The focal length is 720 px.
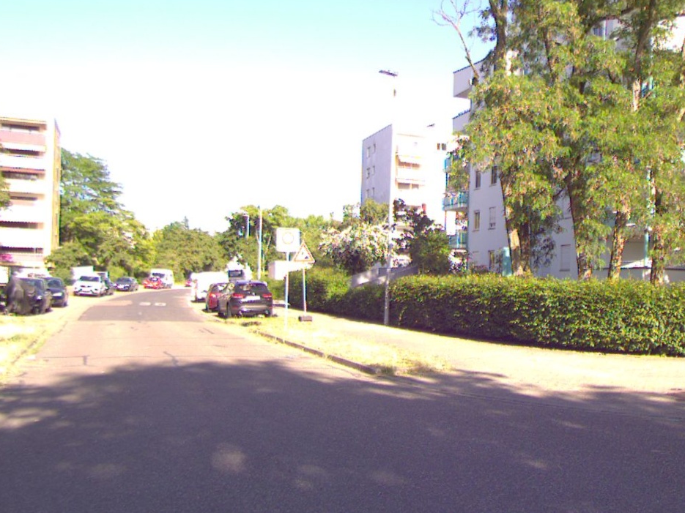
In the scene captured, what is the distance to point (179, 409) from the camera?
8.72m

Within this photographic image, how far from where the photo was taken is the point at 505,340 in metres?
17.3

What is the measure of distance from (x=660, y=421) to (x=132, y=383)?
7.41m

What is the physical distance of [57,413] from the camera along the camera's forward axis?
27.6ft

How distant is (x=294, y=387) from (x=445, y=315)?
1117 cm

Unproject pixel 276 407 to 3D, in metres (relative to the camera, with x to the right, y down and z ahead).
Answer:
(-0.77, 1.75, 8.79)

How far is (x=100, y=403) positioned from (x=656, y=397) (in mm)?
7465

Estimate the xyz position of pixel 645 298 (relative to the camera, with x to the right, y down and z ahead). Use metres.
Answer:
(6.54, 0.87, 14.88)

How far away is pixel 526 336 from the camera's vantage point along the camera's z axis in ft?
58.6

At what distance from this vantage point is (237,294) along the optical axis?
30.0 metres

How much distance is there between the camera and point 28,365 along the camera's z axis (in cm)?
1317

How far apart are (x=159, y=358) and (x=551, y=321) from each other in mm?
8624

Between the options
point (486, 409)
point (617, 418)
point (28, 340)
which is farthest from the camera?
point (28, 340)

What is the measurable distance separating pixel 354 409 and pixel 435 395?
1602 millimetres

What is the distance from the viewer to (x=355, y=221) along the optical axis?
6235 centimetres

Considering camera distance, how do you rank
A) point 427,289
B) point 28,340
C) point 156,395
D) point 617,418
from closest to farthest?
point 617,418, point 156,395, point 28,340, point 427,289

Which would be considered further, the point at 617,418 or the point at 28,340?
the point at 28,340

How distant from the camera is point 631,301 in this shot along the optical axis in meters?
15.0

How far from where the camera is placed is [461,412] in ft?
28.5

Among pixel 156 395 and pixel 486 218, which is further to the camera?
pixel 486 218

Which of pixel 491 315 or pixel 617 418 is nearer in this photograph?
pixel 617 418

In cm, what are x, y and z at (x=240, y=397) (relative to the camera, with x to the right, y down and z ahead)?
(-129, 177, 951)

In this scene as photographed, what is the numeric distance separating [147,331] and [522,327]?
10.3 m
